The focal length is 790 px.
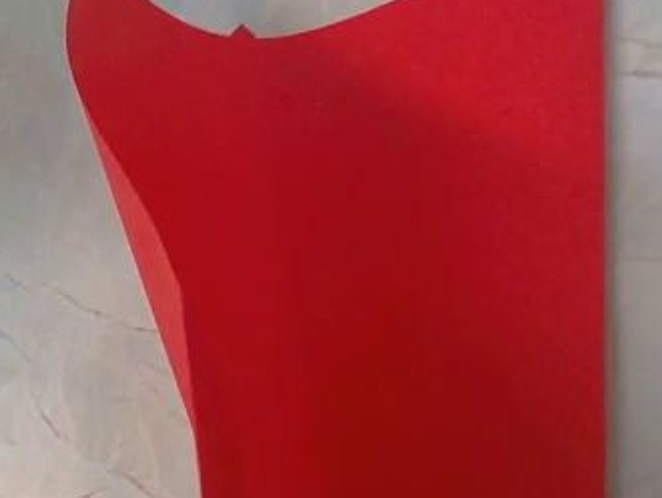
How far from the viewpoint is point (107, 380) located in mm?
141

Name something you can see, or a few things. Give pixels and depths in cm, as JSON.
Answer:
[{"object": "part-folded paper plane", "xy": [414, 292], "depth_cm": 11.0}]

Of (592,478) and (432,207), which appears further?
(432,207)

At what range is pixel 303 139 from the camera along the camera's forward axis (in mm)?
131

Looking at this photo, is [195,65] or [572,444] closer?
[572,444]

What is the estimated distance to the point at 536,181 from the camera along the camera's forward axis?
11.0 cm

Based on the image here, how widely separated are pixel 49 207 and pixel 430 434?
0.348 feet

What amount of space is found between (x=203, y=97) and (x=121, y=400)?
0.058m

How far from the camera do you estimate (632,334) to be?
9.9 cm

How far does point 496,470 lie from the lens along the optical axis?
0.096 m

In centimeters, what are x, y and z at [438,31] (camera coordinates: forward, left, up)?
(12.8, -1.6, 3.4)

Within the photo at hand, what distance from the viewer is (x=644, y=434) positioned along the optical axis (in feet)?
0.309

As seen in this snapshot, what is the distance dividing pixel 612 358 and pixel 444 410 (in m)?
0.021

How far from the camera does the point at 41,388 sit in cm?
14.9

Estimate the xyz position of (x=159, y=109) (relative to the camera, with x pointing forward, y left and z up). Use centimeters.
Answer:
(15.3, 3.4, 2.7)

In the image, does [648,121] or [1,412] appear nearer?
[648,121]

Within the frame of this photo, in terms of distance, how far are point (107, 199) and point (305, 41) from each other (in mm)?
52

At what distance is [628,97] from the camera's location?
0.366ft
